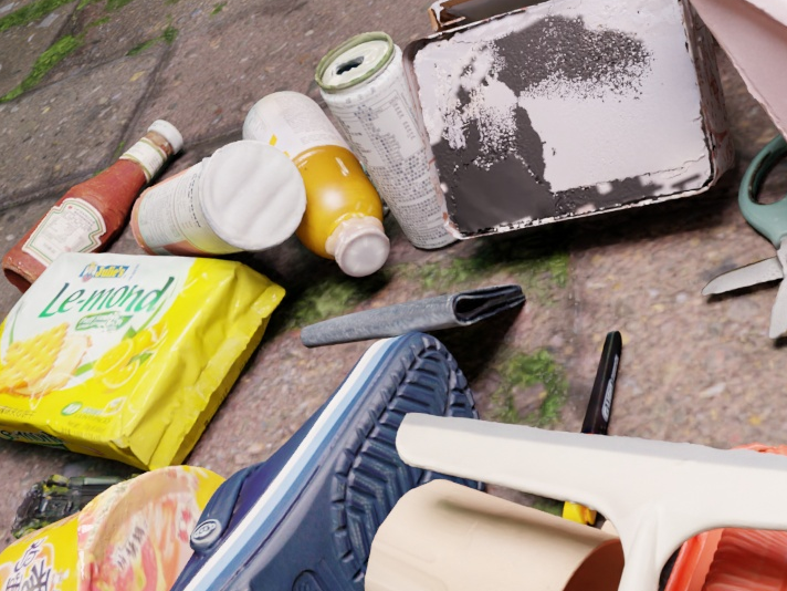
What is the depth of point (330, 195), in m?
0.701
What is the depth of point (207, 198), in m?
0.706
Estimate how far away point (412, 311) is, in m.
0.596
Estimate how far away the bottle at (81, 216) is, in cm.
92.1
